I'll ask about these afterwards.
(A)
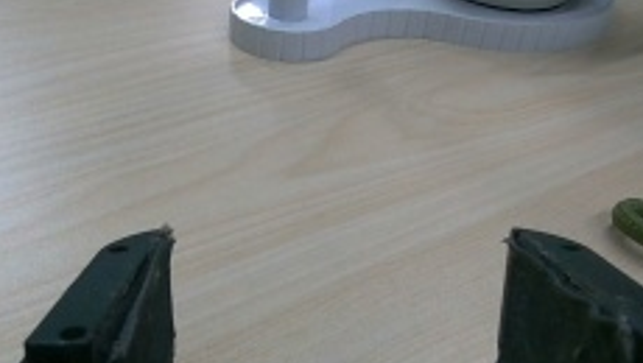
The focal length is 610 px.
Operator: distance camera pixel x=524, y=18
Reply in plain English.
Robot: The distance between the lens and pixel x=524, y=18 is 32.9 cm.
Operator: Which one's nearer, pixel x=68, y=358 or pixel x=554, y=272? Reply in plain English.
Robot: Comparing pixel x=68, y=358 and pixel x=554, y=272, the smaller distance from the camera belongs to pixel x=68, y=358.
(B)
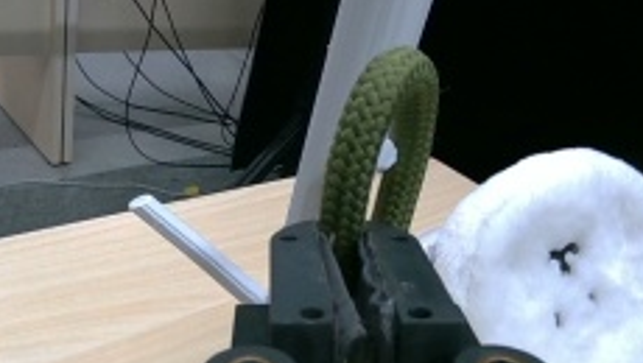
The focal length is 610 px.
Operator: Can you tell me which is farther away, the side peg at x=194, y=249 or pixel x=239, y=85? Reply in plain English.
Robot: Measured from the camera, the farther of the side peg at x=194, y=249 and pixel x=239, y=85 is pixel x=239, y=85.
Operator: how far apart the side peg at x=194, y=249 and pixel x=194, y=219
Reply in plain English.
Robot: The side peg at x=194, y=249 and pixel x=194, y=219 sit about 28.6 cm from each other.
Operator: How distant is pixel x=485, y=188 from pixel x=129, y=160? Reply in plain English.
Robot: Going straight from pixel x=129, y=160 to pixel x=485, y=188 covers 158.2 cm.
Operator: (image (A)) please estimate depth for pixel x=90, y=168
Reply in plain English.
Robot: The distance from the camera to pixel x=90, y=168 is 20.9 cm.
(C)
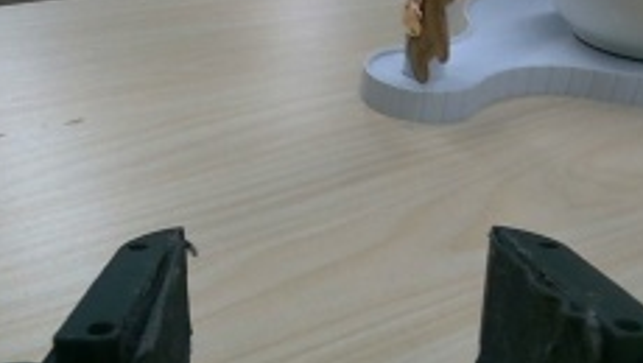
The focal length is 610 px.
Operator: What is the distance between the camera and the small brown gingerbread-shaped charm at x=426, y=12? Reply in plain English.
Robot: From the look of it, the small brown gingerbread-shaped charm at x=426, y=12 is 26.6 cm from the camera.
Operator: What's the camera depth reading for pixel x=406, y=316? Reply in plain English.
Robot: Pixel x=406, y=316 has a depth from the camera of 17.4 cm.
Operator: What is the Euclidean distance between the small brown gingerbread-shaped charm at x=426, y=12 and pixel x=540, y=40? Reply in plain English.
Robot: Between the small brown gingerbread-shaped charm at x=426, y=12 and pixel x=540, y=40, the distance is 10.1 cm.
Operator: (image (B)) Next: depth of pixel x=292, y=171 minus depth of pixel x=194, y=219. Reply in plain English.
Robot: From the camera, pixel x=292, y=171 is more distant than pixel x=194, y=219 by 109.3 cm.
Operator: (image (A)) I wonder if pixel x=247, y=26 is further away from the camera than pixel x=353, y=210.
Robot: Yep
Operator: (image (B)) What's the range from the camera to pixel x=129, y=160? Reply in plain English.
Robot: Along the camera's viewing axis, pixel x=129, y=160 is 171.8 cm out.
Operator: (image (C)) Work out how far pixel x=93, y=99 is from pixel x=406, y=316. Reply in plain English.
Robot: A string stretched from pixel x=93, y=99 to pixel x=406, y=316 would measure 18.8 cm.
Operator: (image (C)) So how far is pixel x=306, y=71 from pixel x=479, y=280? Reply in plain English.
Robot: The Euclidean distance from pixel x=306, y=71 to pixel x=479, y=280 measures 16.9 cm.
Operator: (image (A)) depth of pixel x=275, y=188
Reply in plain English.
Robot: From where the picture was taken, pixel x=275, y=188 is about 21.1 cm away.
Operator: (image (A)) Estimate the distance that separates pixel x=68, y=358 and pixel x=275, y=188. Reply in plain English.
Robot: Taking depth into account, pixel x=68, y=358 and pixel x=275, y=188 are 14.9 cm apart.
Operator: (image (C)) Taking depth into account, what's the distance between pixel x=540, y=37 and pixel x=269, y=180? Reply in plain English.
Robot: Between pixel x=540, y=37 and pixel x=269, y=180, the distance is 19.0 cm.
